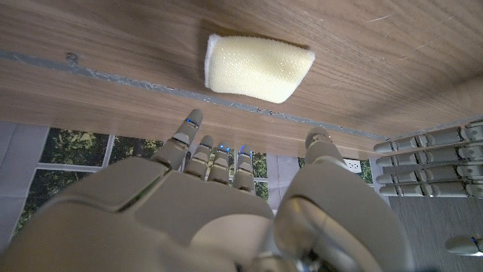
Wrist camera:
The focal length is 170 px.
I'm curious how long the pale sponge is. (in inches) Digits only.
4.1
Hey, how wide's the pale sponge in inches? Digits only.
2.5
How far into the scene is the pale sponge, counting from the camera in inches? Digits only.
6.7
